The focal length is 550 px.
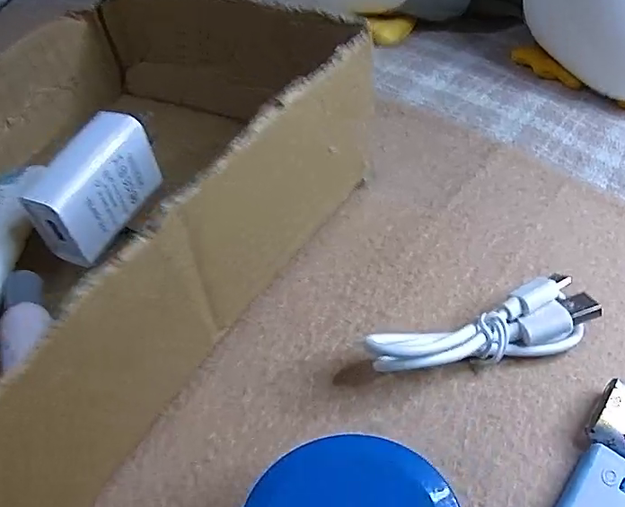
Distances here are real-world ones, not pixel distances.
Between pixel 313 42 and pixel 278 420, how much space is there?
136 mm

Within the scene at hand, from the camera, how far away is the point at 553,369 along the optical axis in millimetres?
162

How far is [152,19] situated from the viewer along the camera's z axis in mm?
246

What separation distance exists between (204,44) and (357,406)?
0.175 metres

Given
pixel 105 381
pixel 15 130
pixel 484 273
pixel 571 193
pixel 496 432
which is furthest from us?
pixel 15 130

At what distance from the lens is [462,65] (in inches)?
11.57

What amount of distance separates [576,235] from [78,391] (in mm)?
182

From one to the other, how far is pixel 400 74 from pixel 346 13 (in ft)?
0.225

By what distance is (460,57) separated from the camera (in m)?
0.301

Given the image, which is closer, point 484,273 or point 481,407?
point 481,407

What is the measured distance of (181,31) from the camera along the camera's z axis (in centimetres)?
24.0

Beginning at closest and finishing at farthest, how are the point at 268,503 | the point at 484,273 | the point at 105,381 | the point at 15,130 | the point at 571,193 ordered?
the point at 268,503 < the point at 105,381 < the point at 484,273 < the point at 571,193 < the point at 15,130

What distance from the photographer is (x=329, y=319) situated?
180mm

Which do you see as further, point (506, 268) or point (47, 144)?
point (47, 144)

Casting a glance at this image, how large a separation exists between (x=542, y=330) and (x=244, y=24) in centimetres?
16.5

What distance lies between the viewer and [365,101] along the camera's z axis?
0.625 feet

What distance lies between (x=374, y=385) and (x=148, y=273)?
3.03 inches

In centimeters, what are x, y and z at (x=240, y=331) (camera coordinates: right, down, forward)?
(-2.4, 2.5, 17.9)

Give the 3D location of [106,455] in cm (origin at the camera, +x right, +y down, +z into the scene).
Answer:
(-5.7, 5.3, 13.7)

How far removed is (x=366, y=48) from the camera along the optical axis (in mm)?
177

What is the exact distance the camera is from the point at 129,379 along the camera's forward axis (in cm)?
13.4

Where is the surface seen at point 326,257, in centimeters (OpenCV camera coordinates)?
(0.5, 0.1, 19.8)
